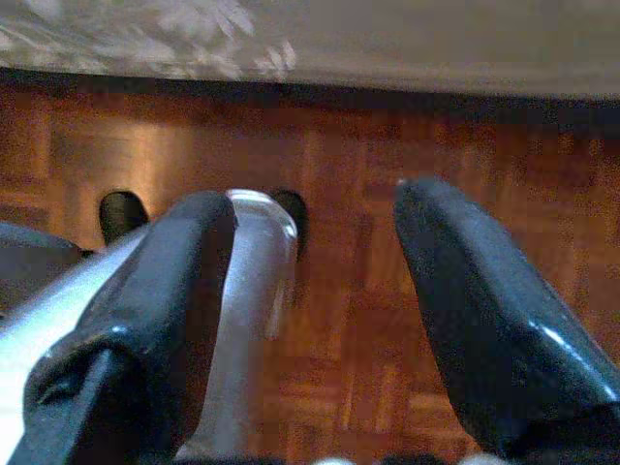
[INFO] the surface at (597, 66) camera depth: 34.4 cm
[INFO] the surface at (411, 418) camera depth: 70.3 cm
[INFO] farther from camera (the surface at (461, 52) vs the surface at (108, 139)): the surface at (108, 139)
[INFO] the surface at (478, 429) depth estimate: 6.6 cm
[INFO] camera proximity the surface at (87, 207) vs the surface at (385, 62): the surface at (385, 62)
